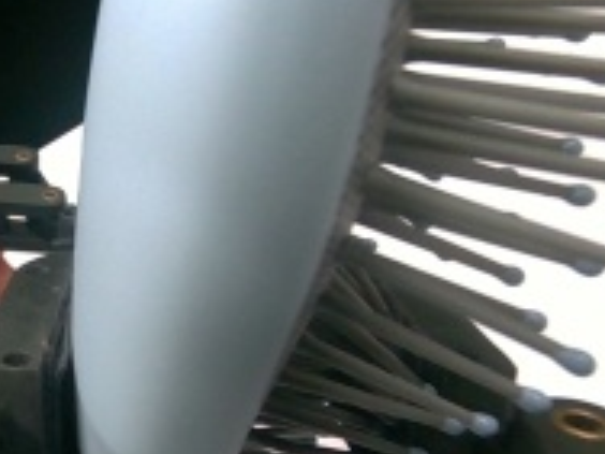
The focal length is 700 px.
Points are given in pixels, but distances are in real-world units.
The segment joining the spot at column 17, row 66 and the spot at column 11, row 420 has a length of one hundred thirteen centimetres.
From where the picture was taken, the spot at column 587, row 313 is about twenty-six centimetres away.
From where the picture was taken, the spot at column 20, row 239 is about twenty centimetres away.
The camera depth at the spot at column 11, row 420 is seven centimetres.
